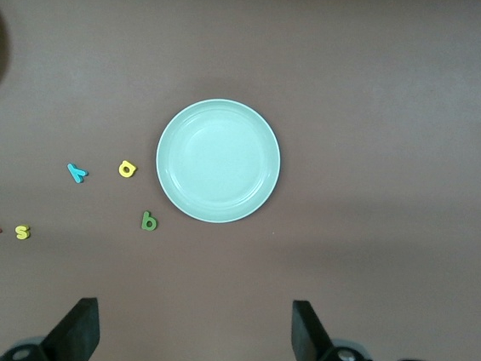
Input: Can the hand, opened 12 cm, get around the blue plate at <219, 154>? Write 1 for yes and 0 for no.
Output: 0
